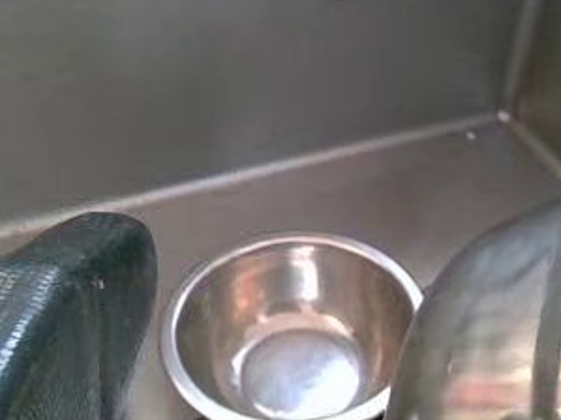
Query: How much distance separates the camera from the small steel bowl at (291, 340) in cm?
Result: Roughly 37.3 cm from the viewpoint.
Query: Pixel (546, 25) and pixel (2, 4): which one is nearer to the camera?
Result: It looks like pixel (2, 4) is nearer.
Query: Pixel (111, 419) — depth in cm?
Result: About 8.7 cm.
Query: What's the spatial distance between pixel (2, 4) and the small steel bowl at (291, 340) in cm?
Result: About 20.7 cm.
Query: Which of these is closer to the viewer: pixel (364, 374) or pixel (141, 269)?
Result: Pixel (141, 269) is in front.
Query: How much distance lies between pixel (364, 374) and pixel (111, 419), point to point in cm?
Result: The distance is about 28.1 cm.
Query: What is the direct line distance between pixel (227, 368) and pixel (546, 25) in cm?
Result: The distance is about 28.2 cm.
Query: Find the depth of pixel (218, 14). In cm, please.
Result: About 38.6 cm.
